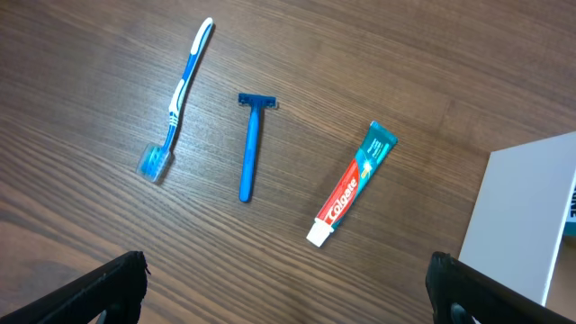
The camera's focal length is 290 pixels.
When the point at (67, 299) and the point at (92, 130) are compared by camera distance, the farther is the point at (92, 130).
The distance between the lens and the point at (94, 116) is 30.6 cm.
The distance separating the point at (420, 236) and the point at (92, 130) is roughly 36.3 cm.
